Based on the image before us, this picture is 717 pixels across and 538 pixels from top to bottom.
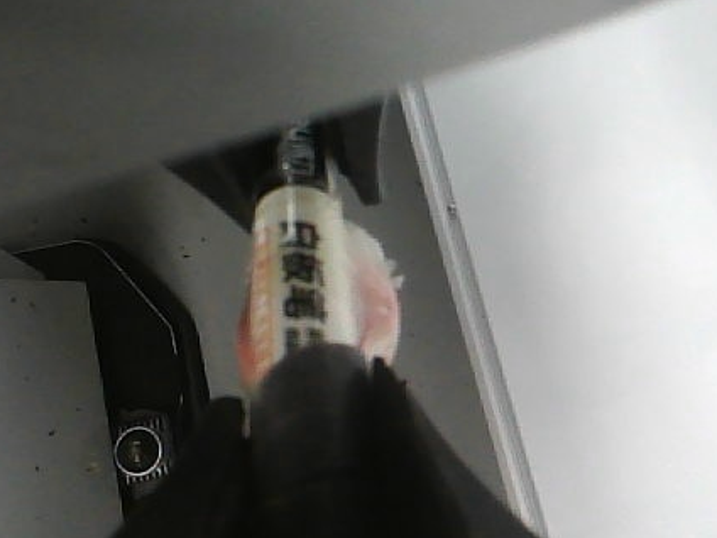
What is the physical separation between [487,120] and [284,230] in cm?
27.9

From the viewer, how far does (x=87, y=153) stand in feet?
0.274

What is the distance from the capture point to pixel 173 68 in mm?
76

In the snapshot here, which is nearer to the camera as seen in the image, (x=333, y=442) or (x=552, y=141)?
(x=333, y=442)

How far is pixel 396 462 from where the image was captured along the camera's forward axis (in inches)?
3.68

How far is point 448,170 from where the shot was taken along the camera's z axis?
421 millimetres

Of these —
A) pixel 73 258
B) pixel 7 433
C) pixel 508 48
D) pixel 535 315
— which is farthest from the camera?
pixel 73 258

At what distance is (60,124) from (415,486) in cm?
5.1

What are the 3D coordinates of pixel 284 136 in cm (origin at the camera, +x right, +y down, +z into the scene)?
(-1.4, -2.5, 15.5)

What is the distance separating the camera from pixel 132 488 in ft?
2.892

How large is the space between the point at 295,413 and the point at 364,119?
6.8 centimetres

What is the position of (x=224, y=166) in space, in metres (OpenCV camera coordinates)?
(-0.025, -0.019, 0.150)

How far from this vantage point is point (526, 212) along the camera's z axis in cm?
39.5

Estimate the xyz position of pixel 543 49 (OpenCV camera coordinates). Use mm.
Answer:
(85, -101, 387)

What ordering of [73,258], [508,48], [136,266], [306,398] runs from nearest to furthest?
[508,48], [306,398], [73,258], [136,266]

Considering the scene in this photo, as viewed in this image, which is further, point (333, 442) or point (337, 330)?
point (337, 330)

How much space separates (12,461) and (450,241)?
44.9 cm

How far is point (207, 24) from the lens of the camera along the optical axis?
73mm

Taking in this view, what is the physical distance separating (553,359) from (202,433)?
1.108ft

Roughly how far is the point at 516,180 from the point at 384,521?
12.69 inches

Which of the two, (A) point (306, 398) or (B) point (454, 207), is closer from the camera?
(A) point (306, 398)

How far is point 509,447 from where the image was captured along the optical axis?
0.398 meters

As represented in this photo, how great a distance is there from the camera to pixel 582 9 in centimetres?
7.9
